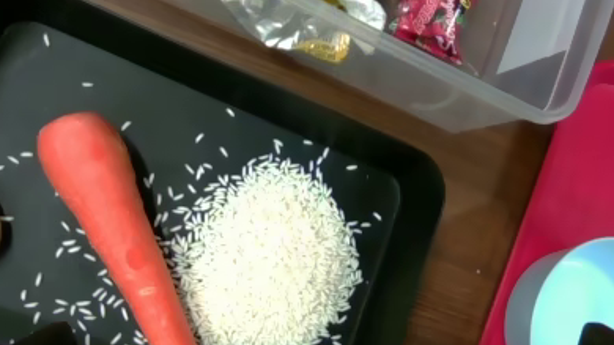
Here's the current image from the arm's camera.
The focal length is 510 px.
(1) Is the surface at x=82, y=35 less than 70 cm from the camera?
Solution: yes
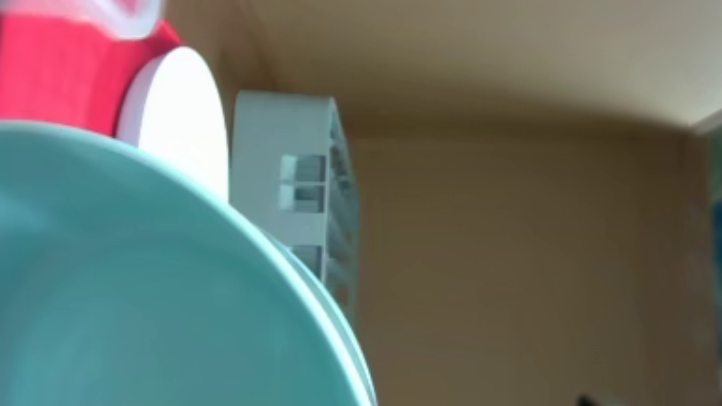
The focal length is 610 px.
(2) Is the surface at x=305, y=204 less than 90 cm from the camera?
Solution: yes
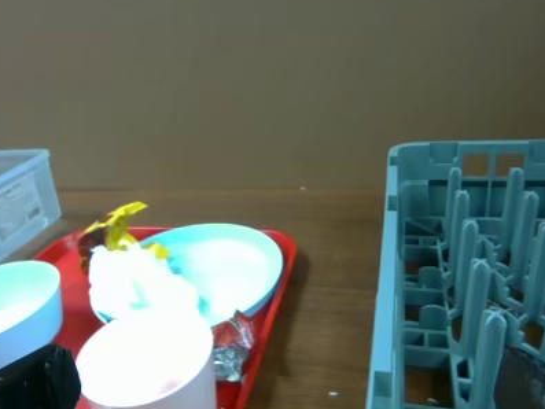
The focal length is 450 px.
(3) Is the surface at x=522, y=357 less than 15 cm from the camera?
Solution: yes
